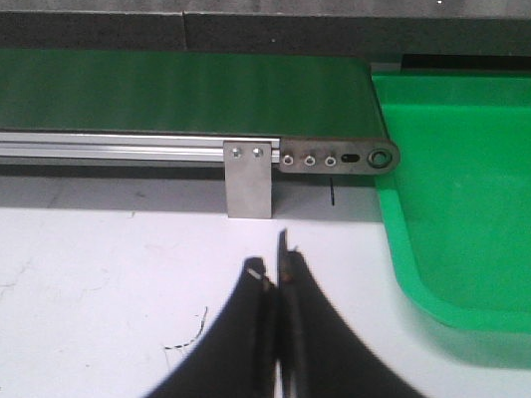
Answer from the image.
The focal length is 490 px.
how much further forward from the jaw tips to the green bin near (492, 219)
[inches]
Answer:
9.0 inches
How far is the green bin near (492, 219) displaced sideways from the gripper fingers, in inches?
Answer:
right 6.4 inches
